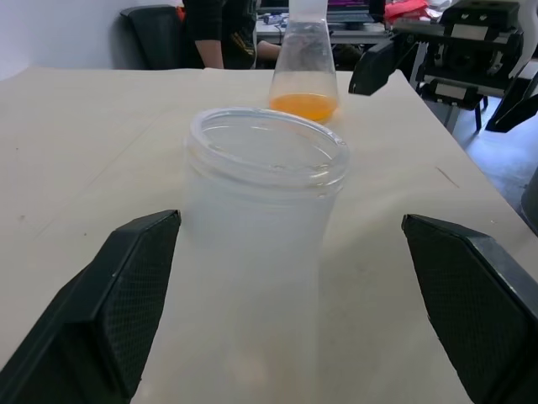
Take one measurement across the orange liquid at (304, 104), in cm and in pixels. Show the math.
Physical span ≈ 6.9 cm
Endpoints: (277, 97), (333, 112)
Span in the image = √((333 − 277)² + (112 − 97)²) = 58 px
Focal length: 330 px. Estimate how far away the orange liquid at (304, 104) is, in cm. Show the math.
Distance from the camera = focal length × physical span ÷ span in the image = 330 × 6.9 ÷ 58 = 39.3 cm
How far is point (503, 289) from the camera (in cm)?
6.1
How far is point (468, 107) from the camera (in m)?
0.230
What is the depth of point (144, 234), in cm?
7.4
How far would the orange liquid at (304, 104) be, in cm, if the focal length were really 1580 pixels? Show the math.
Distance from the camera = focal length × physical span ÷ span in the image = 1580 × 6.9 ÷ 58 = 188.0 cm
